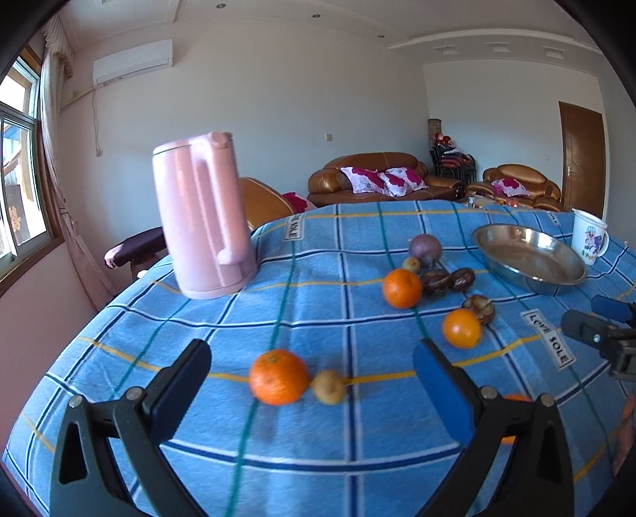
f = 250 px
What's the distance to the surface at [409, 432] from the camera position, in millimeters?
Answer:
roughly 136 millimeters
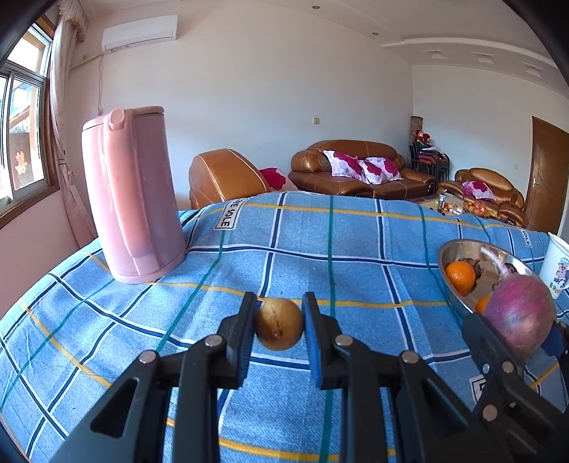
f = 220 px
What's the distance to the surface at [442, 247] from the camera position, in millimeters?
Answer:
roughly 262 millimeters
